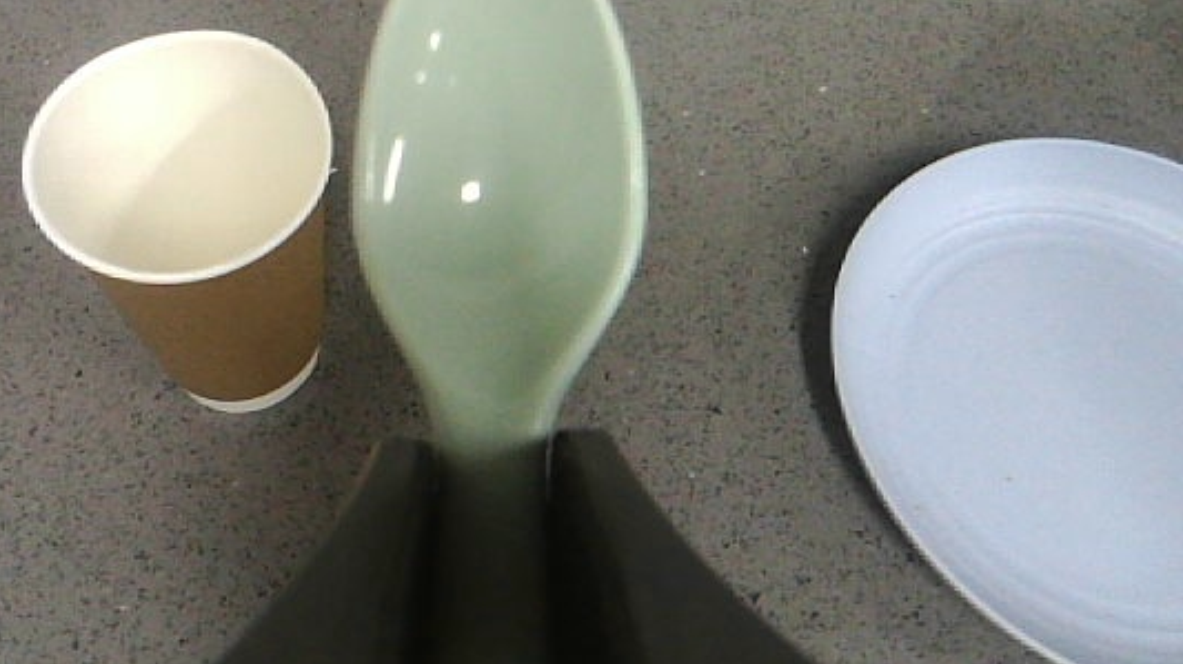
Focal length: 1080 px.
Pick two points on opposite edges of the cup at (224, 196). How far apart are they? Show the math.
Real size ≈ 8.2 cm
Opposite edges: (112, 296), (324, 107)
Size in pixels = sqrt((324 - 112)^2 + (296 - 107)^2) = 284 px
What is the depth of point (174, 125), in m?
0.357
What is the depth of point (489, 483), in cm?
11.3
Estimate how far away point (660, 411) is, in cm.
41.5
